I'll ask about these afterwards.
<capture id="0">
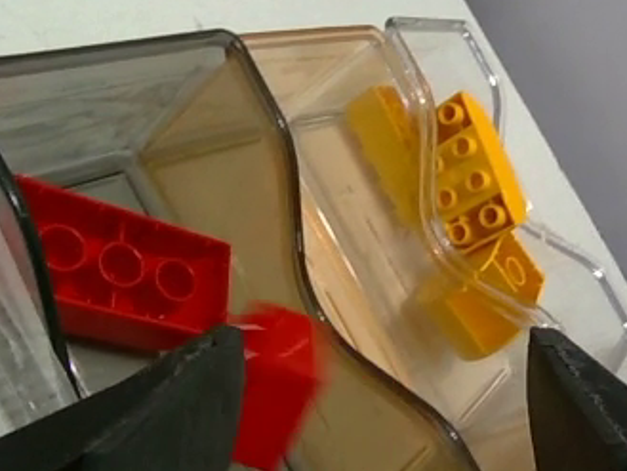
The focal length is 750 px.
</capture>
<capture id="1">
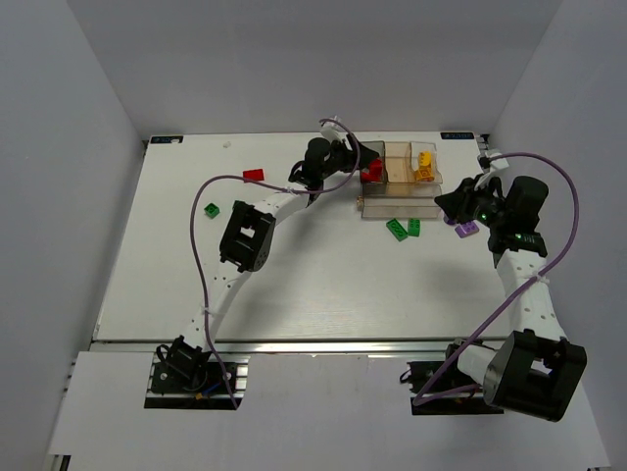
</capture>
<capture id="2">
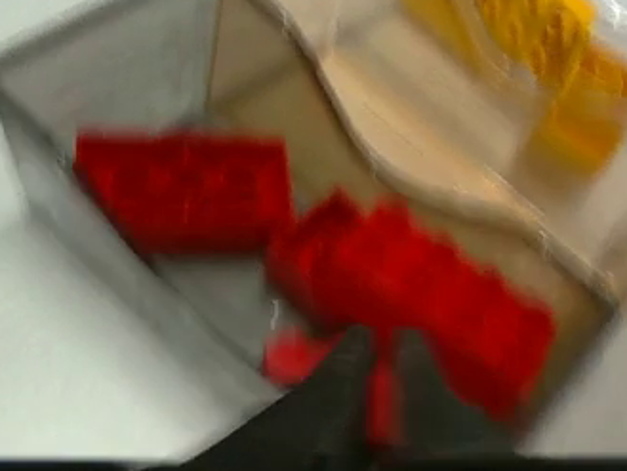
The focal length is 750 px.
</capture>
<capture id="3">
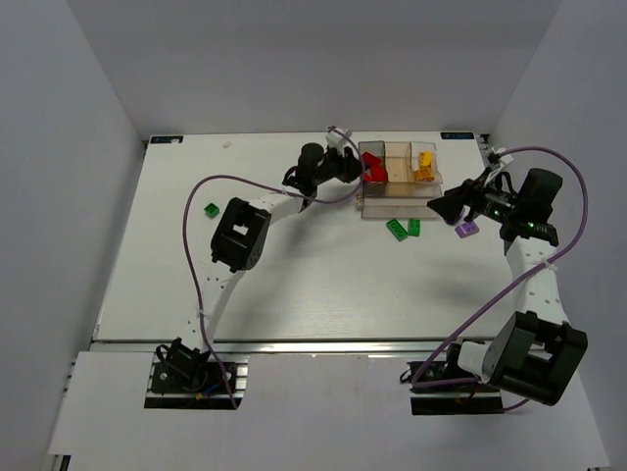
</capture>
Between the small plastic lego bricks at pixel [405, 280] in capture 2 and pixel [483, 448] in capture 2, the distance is 12 centimeters.
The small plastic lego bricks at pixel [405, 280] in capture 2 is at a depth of 20 centimeters.
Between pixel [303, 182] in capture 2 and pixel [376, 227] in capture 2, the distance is 6 centimeters.
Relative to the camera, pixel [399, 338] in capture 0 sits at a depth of 31 centimeters.
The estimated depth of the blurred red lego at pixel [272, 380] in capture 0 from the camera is 19 centimeters.
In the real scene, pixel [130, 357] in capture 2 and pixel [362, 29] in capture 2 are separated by 18 centimeters, point to point.
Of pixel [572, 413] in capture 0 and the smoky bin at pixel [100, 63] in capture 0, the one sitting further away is the smoky bin at pixel [100, 63] in capture 0.
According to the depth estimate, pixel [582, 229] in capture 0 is 48 centimeters from the camera.
